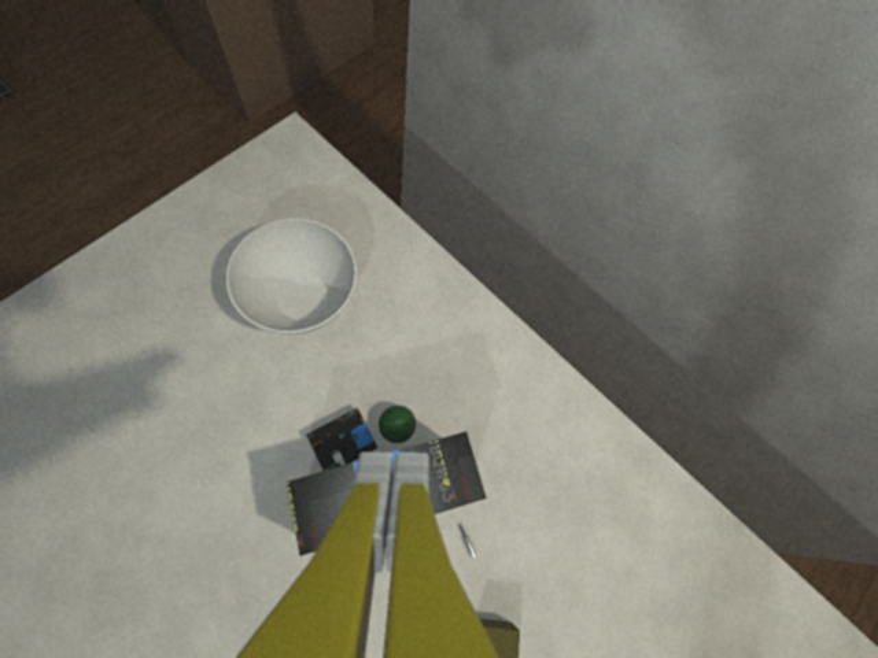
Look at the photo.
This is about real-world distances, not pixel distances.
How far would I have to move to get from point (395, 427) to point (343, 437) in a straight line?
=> 0.061 m
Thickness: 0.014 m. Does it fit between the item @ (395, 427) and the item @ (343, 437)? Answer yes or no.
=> No
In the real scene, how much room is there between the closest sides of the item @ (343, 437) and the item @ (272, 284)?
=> 0.099 m
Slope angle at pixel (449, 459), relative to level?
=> 0 deg
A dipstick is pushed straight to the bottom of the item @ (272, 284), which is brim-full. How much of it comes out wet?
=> 0.066 m
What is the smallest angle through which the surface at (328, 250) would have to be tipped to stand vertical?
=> 29 deg
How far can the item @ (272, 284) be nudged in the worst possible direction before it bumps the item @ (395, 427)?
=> 0.116 m
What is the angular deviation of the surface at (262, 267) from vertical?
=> 34 deg
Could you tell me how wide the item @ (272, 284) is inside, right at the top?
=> 0.138 m
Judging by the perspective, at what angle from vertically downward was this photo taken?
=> 21 deg
